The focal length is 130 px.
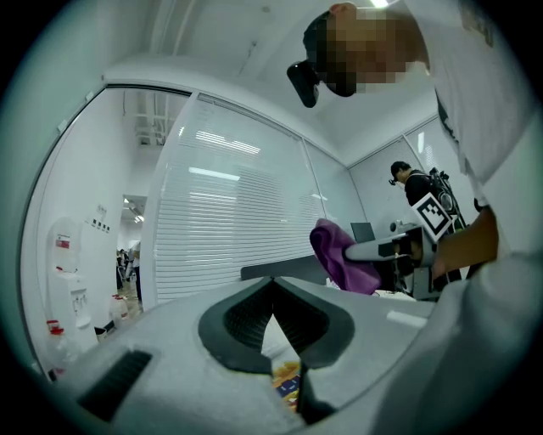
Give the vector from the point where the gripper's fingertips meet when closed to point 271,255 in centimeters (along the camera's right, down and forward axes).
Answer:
(-1.0, 17.2, 61.3)

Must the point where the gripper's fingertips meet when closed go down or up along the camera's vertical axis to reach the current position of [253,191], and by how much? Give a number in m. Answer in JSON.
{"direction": "up", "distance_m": 0.211}

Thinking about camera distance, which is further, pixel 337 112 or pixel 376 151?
pixel 337 112

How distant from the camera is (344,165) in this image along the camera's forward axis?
197.8 cm

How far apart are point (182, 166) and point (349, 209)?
1.776m

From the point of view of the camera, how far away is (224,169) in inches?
28.64

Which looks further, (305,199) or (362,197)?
(362,197)

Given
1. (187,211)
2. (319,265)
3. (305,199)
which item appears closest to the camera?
(187,211)

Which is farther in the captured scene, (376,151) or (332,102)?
(332,102)

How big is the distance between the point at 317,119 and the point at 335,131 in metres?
0.430

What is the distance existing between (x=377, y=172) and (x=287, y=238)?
1.978 meters

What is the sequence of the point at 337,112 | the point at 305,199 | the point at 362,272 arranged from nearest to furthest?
the point at 362,272, the point at 305,199, the point at 337,112

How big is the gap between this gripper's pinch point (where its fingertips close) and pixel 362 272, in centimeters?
13.7

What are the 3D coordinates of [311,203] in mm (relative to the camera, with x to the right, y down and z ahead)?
(349, -114, 1098)

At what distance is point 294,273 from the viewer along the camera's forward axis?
701 mm

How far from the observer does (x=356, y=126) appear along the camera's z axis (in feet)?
5.832

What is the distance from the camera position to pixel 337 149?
205.4 centimetres

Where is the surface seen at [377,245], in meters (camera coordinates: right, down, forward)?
(0.155, 0.042, 0.154)

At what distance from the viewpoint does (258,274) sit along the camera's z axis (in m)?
0.587

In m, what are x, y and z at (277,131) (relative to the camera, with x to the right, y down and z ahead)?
(0.060, -0.906, 1.215)

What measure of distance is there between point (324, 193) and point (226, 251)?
1092 millimetres

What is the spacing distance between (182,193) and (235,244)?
0.368m

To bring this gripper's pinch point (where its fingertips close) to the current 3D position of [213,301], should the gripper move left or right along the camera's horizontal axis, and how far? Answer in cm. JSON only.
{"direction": "left", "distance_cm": 4.1}

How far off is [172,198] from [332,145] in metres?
2.389

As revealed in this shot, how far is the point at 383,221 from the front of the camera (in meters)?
1.585

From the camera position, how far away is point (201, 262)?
0.513 metres

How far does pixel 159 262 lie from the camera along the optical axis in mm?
411
